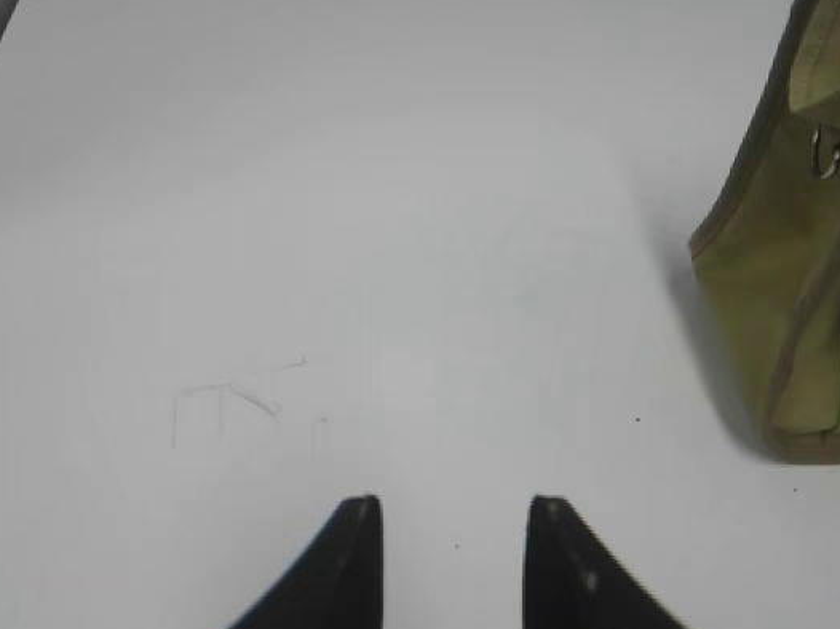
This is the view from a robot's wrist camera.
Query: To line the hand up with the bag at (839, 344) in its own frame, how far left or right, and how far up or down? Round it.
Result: Right by 17 centimetres, then down by 5 centimetres
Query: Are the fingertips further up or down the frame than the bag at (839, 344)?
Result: Down
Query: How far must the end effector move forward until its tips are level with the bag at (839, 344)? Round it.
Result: Approximately 23 centimetres
